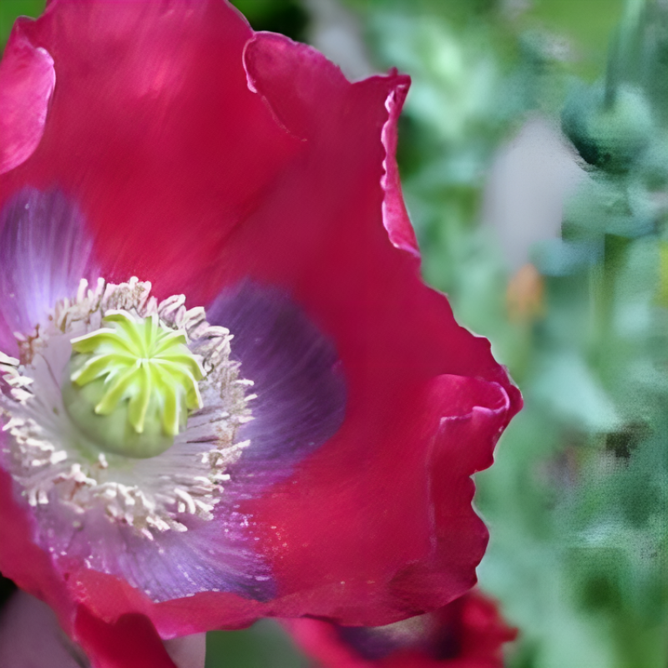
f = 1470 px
Please check if the flower bud at (609, 125)'s width goes beyond 5 cm. -> nope
